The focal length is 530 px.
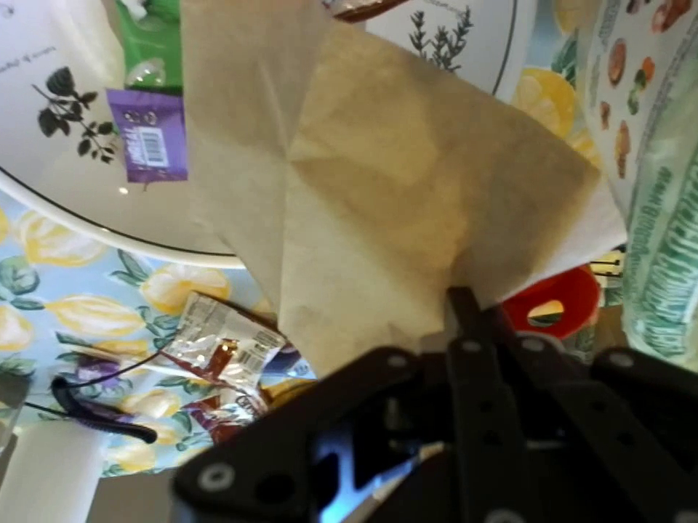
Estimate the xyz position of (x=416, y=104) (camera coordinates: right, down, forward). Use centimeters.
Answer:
(2.1, -5.0, 16.8)

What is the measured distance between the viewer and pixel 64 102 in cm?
34.6

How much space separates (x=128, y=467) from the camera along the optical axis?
794 millimetres

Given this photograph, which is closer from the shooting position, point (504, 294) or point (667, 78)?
point (504, 294)

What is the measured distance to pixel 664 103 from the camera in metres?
0.183

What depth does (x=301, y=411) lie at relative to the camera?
10.3cm

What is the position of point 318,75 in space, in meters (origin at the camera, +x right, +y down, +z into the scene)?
(-0.009, -0.059, 0.168)

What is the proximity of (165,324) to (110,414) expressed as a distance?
212 mm

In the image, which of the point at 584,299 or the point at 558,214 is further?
the point at 584,299

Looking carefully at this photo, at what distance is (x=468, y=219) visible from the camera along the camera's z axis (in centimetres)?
16.2

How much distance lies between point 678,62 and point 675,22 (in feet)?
0.087

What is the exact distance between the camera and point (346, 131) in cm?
17.0

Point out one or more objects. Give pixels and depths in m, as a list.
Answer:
- purple wrapper (153,149): 0.355 m
- brown paper sheet (361,181): 0.169 m
- plate (5,181): 0.334 m
- green wrapper (153,51): 0.311 m

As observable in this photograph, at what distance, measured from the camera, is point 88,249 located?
18.86 inches

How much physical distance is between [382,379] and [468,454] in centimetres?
3.2

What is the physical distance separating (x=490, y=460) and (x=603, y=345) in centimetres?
55.2

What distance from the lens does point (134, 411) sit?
68.4 centimetres

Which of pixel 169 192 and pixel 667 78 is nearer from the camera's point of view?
pixel 667 78
